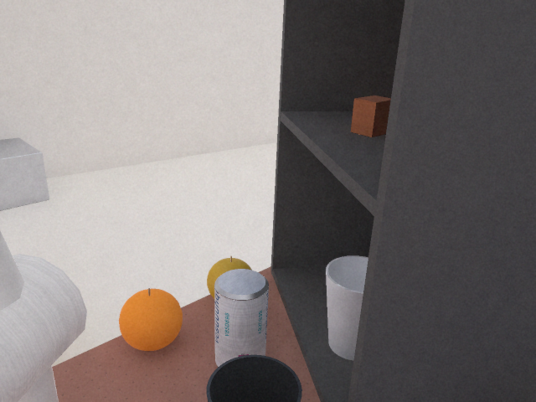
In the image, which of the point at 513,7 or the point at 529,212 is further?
the point at 529,212

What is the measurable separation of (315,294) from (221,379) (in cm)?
30.8

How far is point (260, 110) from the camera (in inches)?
180.89

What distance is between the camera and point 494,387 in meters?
0.461

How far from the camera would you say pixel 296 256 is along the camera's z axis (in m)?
0.789

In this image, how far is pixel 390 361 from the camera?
0.418 meters

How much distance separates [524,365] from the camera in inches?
17.98

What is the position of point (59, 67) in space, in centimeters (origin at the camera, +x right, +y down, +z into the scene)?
(-155.0, -99.5, 337.4)

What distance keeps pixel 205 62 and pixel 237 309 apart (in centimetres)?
382.1

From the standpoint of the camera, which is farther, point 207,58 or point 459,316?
point 207,58

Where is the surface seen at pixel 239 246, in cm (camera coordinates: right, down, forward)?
(-16.5, 26.9, 267.1)

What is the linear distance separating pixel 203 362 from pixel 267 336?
101 mm

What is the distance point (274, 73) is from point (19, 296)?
14.532 ft

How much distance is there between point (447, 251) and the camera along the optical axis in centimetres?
38.1

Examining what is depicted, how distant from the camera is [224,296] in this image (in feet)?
1.732

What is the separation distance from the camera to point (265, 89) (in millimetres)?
4542

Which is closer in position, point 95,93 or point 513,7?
point 513,7

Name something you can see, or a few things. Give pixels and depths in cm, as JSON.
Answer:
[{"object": "can", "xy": [240, 314], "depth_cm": 53.1}]
